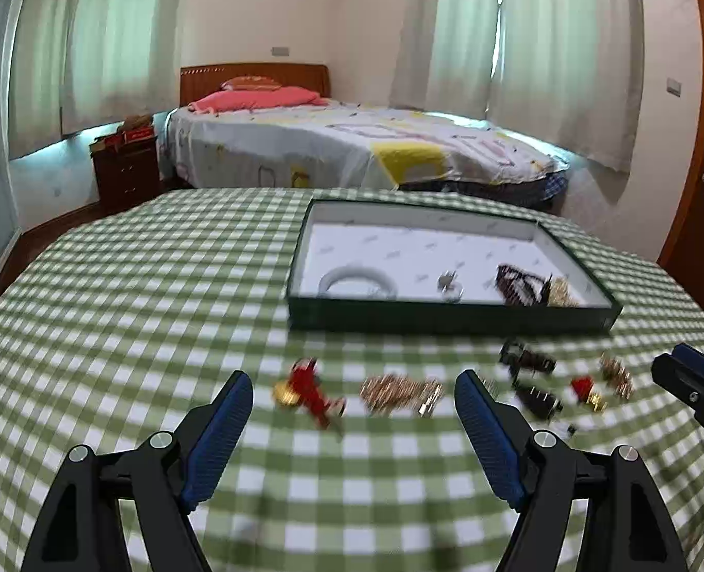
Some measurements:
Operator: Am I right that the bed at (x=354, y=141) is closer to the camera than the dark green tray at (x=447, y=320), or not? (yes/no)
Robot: no
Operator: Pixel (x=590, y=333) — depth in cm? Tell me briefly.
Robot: The camera is separated from pixel (x=590, y=333) by 25.8 centimetres.
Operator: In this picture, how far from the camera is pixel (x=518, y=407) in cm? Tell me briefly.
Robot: Along the camera's viewing axis, pixel (x=518, y=407) is 19.0 centimetres out.
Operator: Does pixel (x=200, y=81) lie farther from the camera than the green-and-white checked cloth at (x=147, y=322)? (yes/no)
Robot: yes
